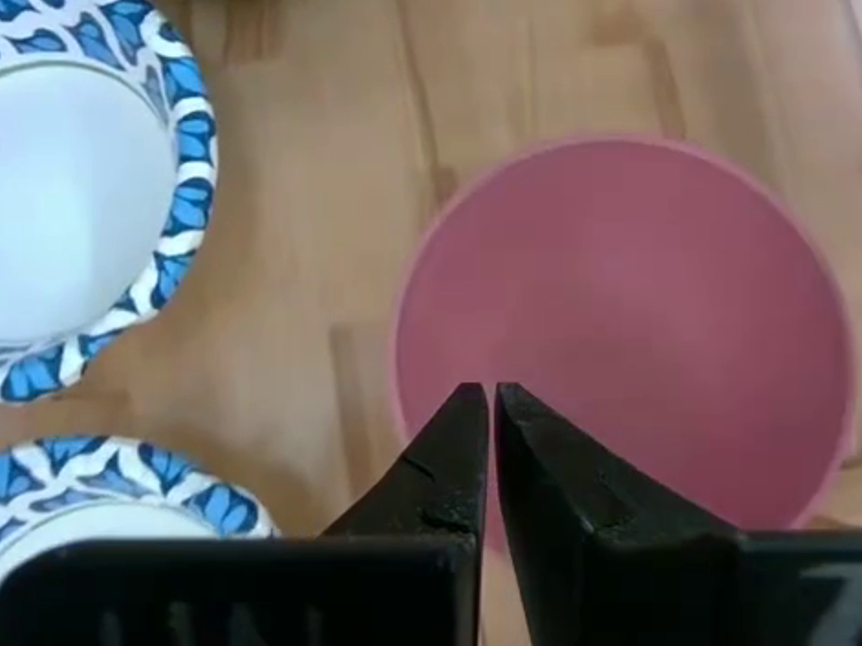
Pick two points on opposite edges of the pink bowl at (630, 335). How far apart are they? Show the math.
Physical size ≈ 14.8 cm
Edges: (415, 258), (853, 372)
Size in pixels = sqrt((853 - 415)^2 + (372 - 258)^2) = 453 px
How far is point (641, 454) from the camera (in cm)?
24.7
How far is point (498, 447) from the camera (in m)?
0.098
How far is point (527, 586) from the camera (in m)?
0.086
